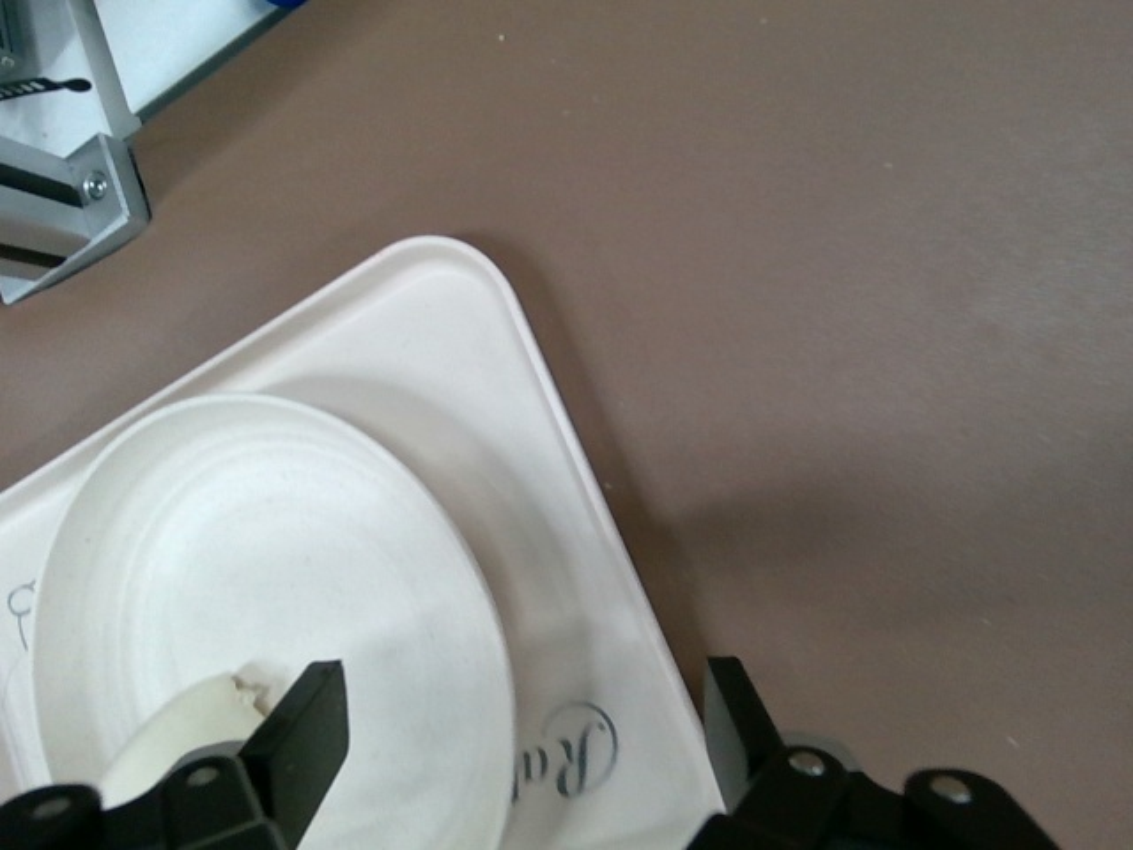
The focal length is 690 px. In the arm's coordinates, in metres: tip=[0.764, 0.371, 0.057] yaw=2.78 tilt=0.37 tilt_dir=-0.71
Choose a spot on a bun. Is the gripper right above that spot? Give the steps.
Bun: pixel (186, 726)
Where the gripper would land: (594, 619)
Gap right in the picture ≈ -0.140 m
Gap up in the picture ≈ -0.041 m
Picture right, in the arm's axes = (cos(yaw), sin(yaw)) = (cos(2.78), sin(2.78)) = (-0.935, 0.354)
Picture up, in the arm's axes = (-sin(yaw), cos(yaw)) = (-0.354, -0.935)
Move = gap right × picture right + gap up × picture up = -0.140 × (-0.935, 0.354) + (-0.041) × (-0.354, -0.935) = (0.145, -0.011) m
Goal = tip + move = (0.764, 0.371) + (0.145, -0.011) = (0.909, 0.360) m
Length of the move = √(0.145² + (-0.011)²) = 0.145 m
Lined up (within 0.02 m)? 0.145 ≥ 0.02, so no
